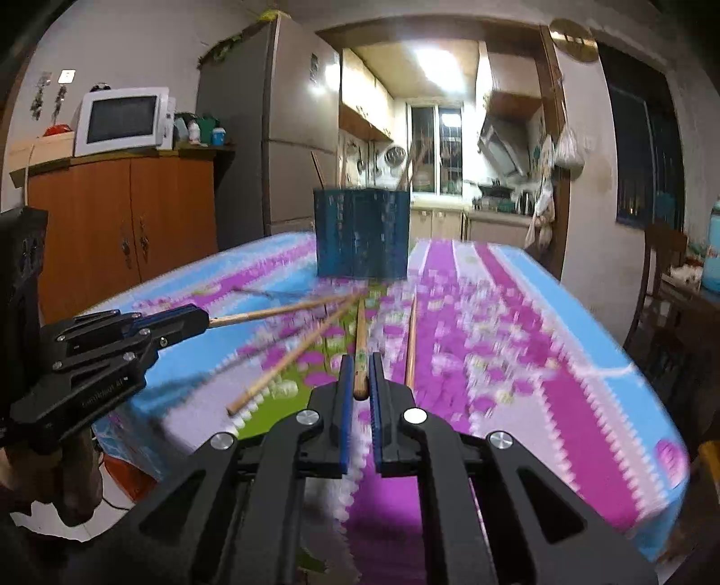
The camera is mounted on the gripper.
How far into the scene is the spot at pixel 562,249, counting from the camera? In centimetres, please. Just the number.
121.0
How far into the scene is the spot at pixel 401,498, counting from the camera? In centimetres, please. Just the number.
10.5
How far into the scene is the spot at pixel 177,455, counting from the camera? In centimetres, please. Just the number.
11.7
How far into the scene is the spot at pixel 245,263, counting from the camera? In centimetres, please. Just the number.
52.5
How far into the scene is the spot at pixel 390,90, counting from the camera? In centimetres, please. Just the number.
274.1
